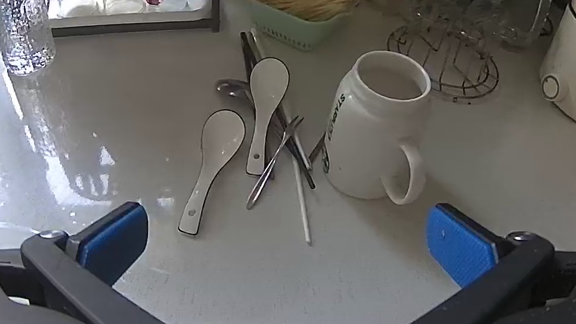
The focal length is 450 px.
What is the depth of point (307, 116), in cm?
51.4
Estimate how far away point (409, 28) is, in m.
0.67
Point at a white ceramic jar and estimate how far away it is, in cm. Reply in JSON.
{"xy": [380, 104], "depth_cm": 36.5}
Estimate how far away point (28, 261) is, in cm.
7.8
